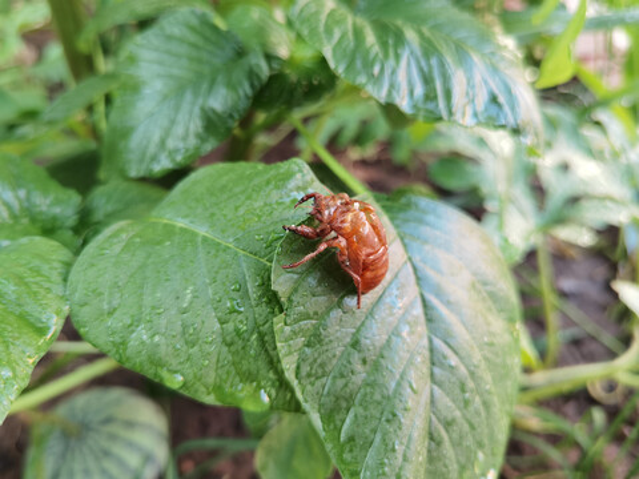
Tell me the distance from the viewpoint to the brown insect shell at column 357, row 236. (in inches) The brown insect shell at column 357, row 236 has a depth from the camera of 6.4 inches.
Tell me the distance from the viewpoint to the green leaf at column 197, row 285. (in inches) The green leaf at column 197, row 285 has a depth from the camera of 6.4 inches.
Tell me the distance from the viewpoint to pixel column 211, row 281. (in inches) Pixel column 211, row 281 has a depth from the camera of 6.5 inches.
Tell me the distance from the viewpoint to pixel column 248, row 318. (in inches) Pixel column 248, row 318 has a depth from the camera of 6.3 inches.
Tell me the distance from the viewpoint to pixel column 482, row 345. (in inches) Pixel column 482, row 345 has a depth from the camera of 7.0 inches.
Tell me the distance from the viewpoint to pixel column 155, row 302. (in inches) Pixel column 155, row 302 has a depth from the camera of 6.4 inches.
